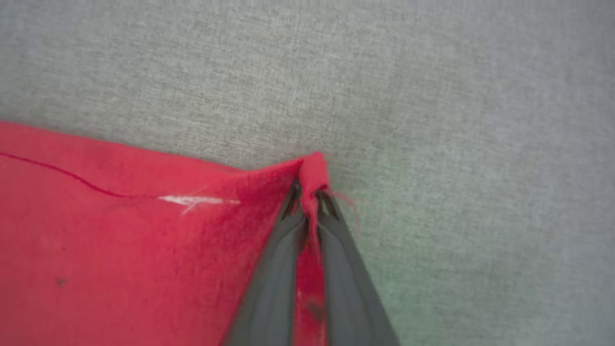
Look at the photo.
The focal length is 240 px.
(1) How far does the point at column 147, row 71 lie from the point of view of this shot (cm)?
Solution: 9.2 centimetres
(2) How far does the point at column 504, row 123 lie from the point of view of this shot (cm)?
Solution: 10.6 centimetres
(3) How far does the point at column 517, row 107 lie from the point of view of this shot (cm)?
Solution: 10.7 centimetres
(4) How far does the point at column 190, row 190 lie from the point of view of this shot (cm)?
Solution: 8.8 centimetres
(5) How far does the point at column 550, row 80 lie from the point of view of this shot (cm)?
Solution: 11.1 centimetres
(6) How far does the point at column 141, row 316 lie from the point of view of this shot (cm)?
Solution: 8.5 centimetres
